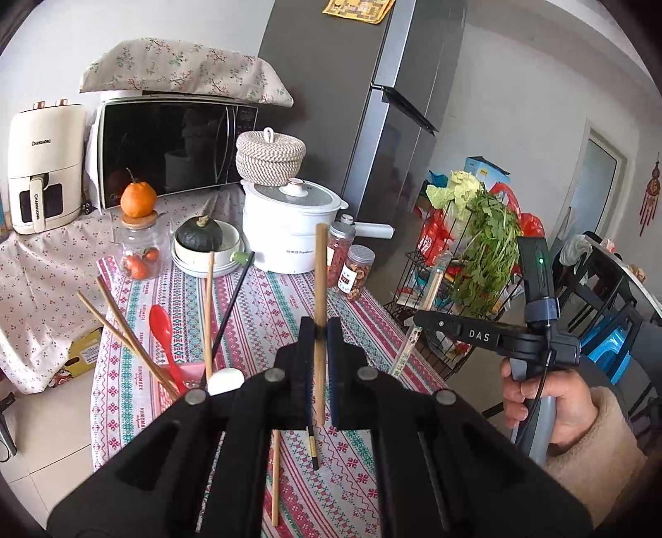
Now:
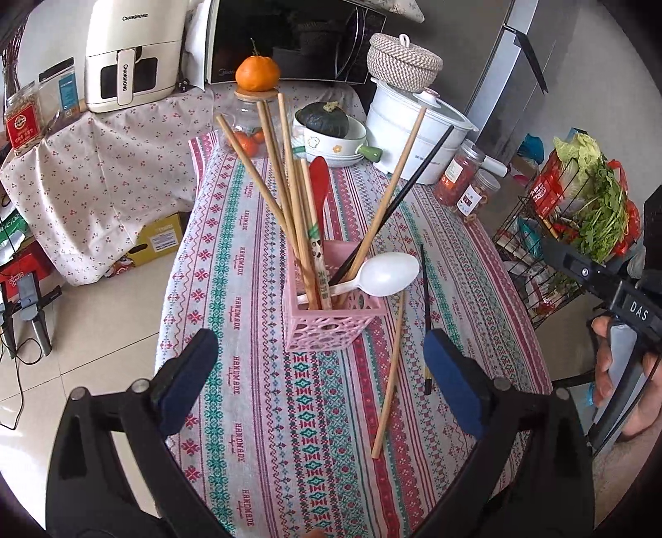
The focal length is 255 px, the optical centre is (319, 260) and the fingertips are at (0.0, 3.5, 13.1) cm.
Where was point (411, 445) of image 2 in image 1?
[310, 513]
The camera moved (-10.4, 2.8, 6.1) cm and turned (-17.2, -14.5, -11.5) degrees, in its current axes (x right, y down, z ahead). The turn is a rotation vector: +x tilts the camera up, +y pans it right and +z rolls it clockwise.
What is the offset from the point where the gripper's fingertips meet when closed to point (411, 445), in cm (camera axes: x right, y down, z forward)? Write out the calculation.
Same point in image 1: (310, 513)
Lens distortion: too large to triangulate
Depth by eye ≈ 20.8 cm
Right of the camera ≈ 9.9 cm
Down from the camera ≈ 19.9 cm
Offset = (right, down, depth) - fingertips = (9.9, 19.9, 20.8) - (0.0, 3.5, 13.1) = (9.9, 16.4, 7.7) cm
Between the fingers? no
